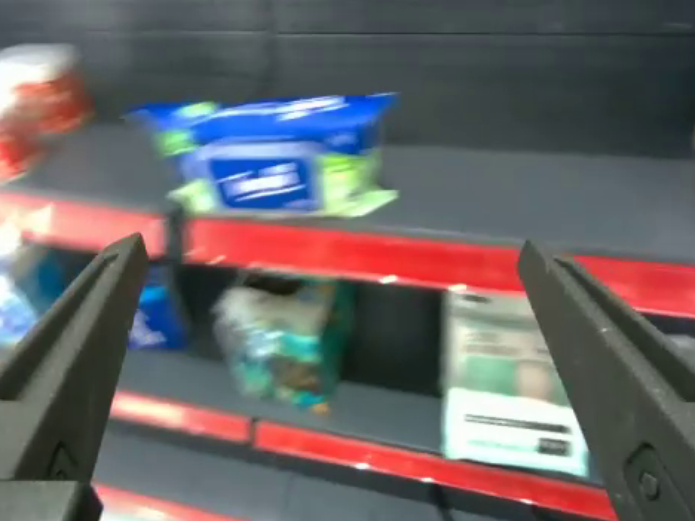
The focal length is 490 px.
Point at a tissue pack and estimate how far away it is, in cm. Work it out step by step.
Location: (272, 156)
Opposite edges: (261, 101), (267, 213)
Size in pixels = √((267 − 261)² + (213 − 101)²) = 112 px
Physical size ≈ 9.3 cm
Depth = focal length × physical size ÷ size in pixels = 490 × 9.3 ÷ 112 = 40.7 cm
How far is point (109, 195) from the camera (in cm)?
46.8
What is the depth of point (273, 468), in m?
0.994
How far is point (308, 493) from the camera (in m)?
0.958
